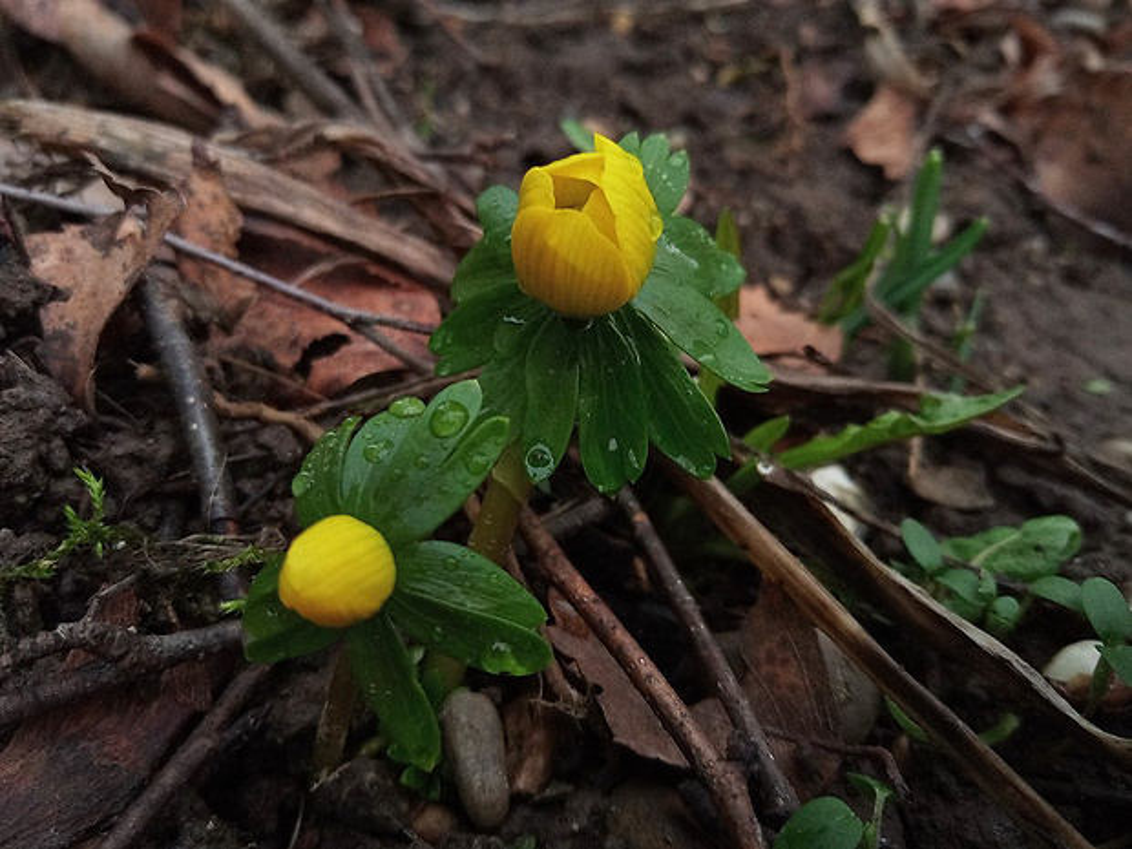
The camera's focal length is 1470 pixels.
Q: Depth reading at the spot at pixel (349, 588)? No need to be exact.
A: 0.18 m
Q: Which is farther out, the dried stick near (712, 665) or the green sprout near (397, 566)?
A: The dried stick
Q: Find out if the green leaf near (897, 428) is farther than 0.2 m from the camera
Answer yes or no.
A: Yes
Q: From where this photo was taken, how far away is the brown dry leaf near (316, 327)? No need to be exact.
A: 0.26 m
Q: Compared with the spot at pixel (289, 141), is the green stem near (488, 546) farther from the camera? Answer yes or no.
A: No
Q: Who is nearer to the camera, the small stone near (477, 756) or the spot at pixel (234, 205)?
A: The small stone near (477, 756)
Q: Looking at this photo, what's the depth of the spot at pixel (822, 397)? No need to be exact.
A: 0.27 m
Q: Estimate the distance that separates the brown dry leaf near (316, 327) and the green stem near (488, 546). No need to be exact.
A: 0.07 m
